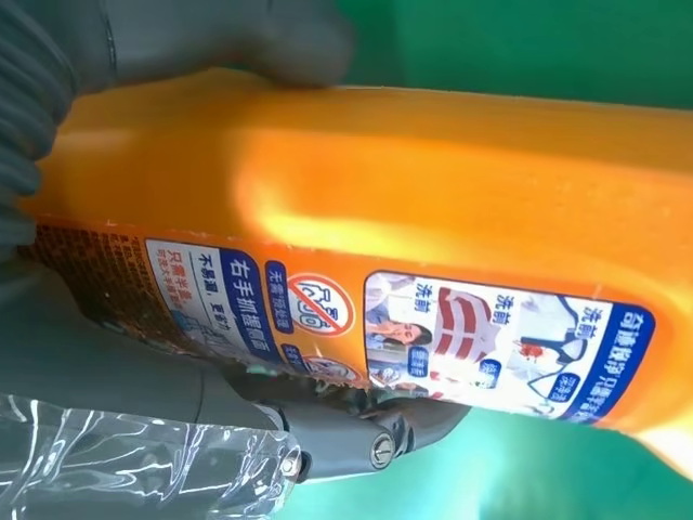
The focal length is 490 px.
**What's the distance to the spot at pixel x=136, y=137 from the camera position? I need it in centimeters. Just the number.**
9.7

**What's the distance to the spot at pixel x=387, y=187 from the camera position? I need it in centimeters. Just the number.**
8.6

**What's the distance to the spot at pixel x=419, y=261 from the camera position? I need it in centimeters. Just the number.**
8.7

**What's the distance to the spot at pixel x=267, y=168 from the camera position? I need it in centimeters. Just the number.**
9.1

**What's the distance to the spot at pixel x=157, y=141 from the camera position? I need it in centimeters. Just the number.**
9.6

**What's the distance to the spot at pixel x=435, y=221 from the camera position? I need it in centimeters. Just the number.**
8.4

